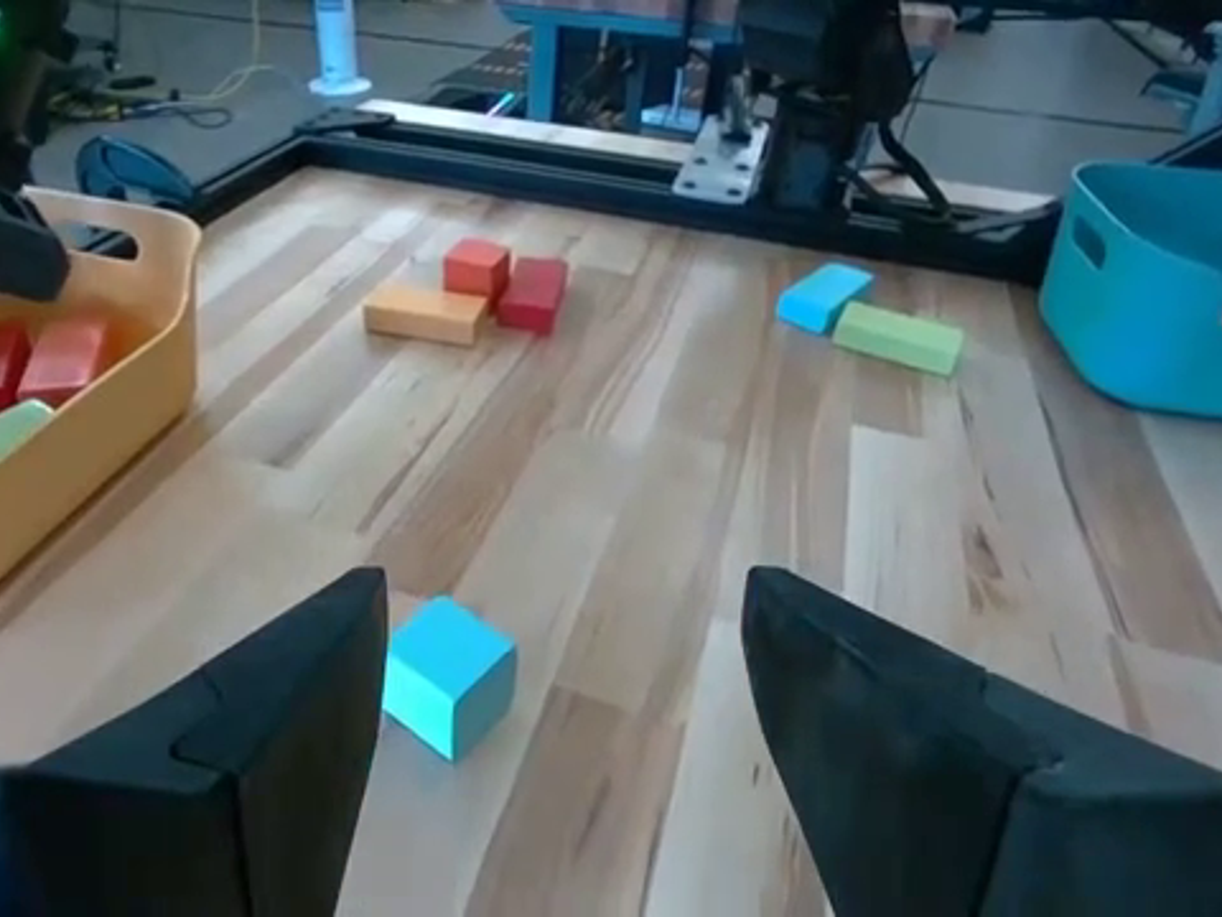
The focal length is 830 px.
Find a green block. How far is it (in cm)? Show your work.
Pixel: (915, 342)
Opposite edges: (840, 321), (957, 354)
Size in the image = √((957 - 840)² + (354 - 321)²) = 122 px
Actual size ≈ 6.0 cm
Distance = focal length × actual size / size in the image = 830 × 6.0 / 122 = 40.8 cm
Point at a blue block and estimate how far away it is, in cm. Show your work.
Pixel: (451, 658)
Opposite edges: (408, 725), (487, 625)
Size in the image = √((487 - 408)² + (725 - 625)²) = 127 px
Actual size ≈ 3.8 cm
Distance = focal length × actual size / size in the image = 830 × 3.8 / 127 = 24.8 cm
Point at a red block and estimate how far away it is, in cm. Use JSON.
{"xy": [530, 304], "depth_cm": 44.4}
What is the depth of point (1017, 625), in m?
0.293
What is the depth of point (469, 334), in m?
0.428
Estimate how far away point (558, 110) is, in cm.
163.0
